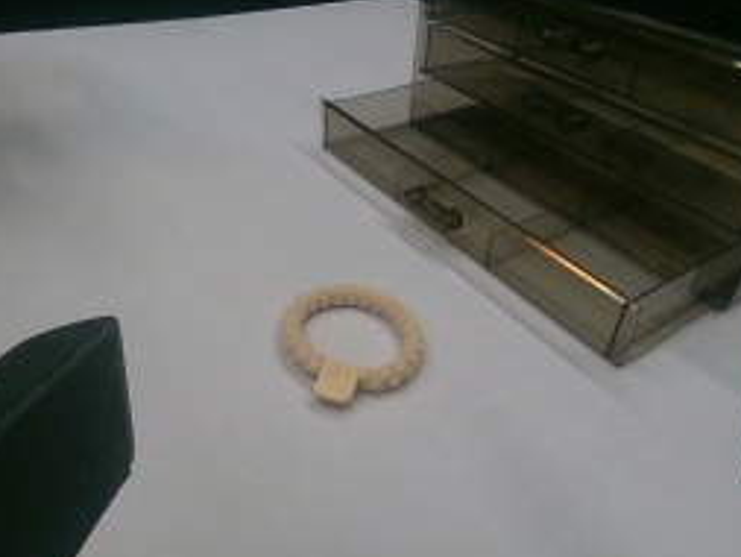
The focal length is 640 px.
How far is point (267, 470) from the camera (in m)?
0.201
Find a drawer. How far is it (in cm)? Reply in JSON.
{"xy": [616, 259], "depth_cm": 30.7}
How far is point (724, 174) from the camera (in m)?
0.263
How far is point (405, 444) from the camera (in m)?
0.214
